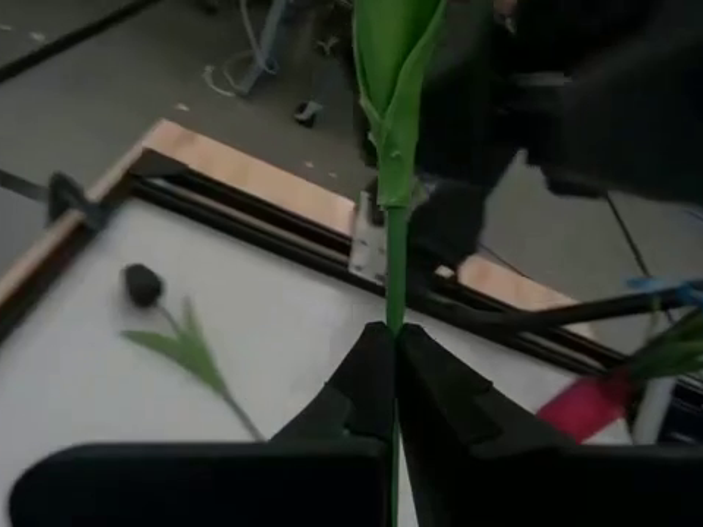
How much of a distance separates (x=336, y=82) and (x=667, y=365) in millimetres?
3068

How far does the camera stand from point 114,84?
223.3 cm

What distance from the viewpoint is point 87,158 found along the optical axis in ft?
5.991

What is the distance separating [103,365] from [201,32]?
304.9cm

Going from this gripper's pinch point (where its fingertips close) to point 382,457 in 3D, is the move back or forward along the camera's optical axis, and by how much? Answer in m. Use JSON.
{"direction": "back", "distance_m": 0.073}

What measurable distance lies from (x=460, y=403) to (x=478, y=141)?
0.329 feet

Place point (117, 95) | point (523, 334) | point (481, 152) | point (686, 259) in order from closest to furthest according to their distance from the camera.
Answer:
point (481, 152) < point (523, 334) < point (117, 95) < point (686, 259)

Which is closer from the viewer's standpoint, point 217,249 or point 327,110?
point 217,249

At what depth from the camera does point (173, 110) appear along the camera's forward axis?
7.439ft

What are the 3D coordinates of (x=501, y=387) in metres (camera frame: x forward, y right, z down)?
(0.608, 0.194, 0.160)

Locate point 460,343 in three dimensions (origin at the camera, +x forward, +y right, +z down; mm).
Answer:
(635, 147, 107)

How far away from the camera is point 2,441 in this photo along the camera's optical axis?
1.163 ft

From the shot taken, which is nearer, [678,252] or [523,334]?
[523,334]

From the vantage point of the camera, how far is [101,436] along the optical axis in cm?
38.4

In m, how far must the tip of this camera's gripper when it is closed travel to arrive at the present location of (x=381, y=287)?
0.514

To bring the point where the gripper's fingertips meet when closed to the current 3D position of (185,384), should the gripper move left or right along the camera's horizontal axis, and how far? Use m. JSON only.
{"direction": "left", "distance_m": 0.167}

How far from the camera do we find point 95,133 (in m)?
1.945

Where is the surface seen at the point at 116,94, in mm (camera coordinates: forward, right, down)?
(2184, -1079, -777)

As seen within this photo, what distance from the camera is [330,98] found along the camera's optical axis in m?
2.964

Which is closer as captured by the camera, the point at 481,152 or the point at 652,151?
the point at 652,151

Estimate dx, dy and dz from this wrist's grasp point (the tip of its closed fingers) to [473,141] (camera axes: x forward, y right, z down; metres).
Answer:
(0.036, 0.026, -0.058)

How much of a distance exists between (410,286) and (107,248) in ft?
1.195

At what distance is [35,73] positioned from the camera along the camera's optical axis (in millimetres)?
2059

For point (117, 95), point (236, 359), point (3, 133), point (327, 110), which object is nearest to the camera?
point (236, 359)

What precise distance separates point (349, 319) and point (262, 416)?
0.567 feet

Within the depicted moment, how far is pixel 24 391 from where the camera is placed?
38.4cm

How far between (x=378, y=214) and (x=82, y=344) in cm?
43.8
